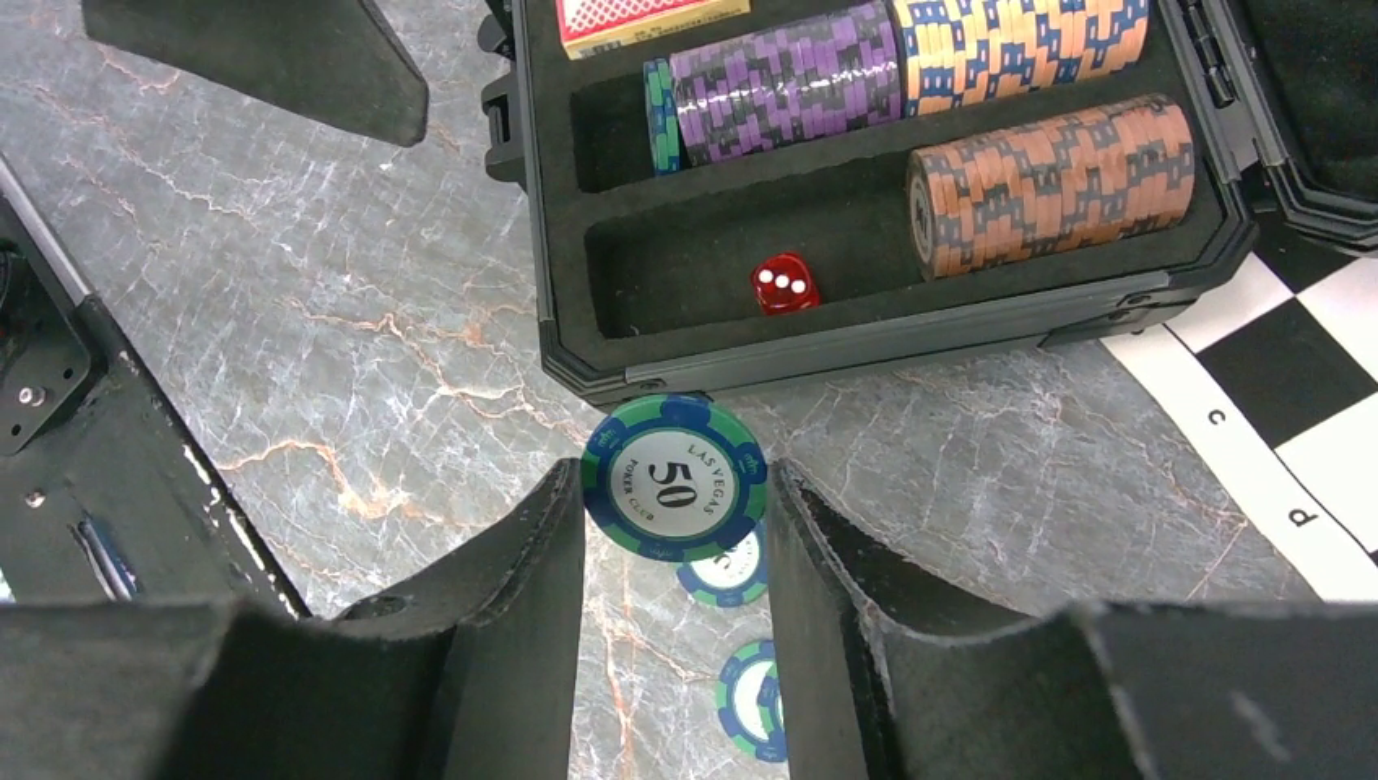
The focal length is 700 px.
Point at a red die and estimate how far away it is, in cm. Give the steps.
Position in the image: (787, 291)
Edge pixels: (775, 257), (793, 311)
Size in the image = sqrt((793 - 775)^2 + (311 - 257)^2) = 57 px
Actual size: about 1.8 cm
Depth = focal length * actual size / size in the image = 700 * 1.8 / 57 = 22.1 cm
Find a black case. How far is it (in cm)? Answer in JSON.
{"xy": [652, 244], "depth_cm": 24.3}
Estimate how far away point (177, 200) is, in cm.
37.6
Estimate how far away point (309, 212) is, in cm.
35.0
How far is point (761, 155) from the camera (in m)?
0.221
